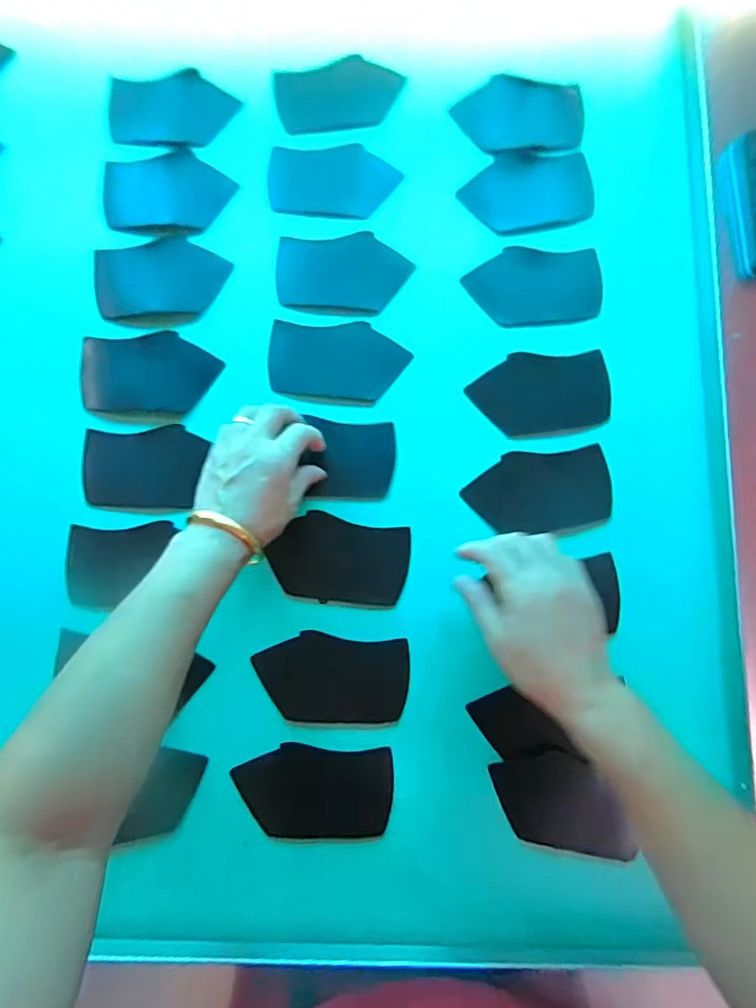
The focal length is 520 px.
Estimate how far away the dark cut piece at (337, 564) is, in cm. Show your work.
Endpoints: (266, 548), (407, 576)
Physical size ≈ 12.9 cm
Apparent size = √((407 − 266)² + (576 − 548)²) = 144 px
Distance from the camera = focal length × physical size ÷ apparent size = 520 × 12.9 ÷ 144 = 46.6 cm
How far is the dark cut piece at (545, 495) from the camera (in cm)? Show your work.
Endpoints: (461, 499), (612, 485)
Physical size ≈ 13.8 cm
Apparent size = √((612 − 461)² + (499 − 485)²) = 152 px
Distance from the camera = focal length × physical size ÷ apparent size = 520 × 13.8 ÷ 152 = 47.2 cm
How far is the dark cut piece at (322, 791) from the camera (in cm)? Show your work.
Endpoints: (231, 778), (394, 778)
Physical size ≈ 13.7 cm
Apparent size = 394 − 231 = 163 px
Distance from the camera = focal length × physical size ÷ apparent size = 520 × 13.7 ÷ 163 = 43.7 cm
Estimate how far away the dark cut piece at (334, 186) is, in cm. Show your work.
Endpoints: (267, 173), (402, 180)
Physical size ≈ 13.4 cm
Apparent size = √((402 − 267)² + (180 − 173)²) = 135 px
Distance from the camera = focal length × physical size ÷ apparent size = 520 × 13.4 ÷ 135 = 51.6 cm
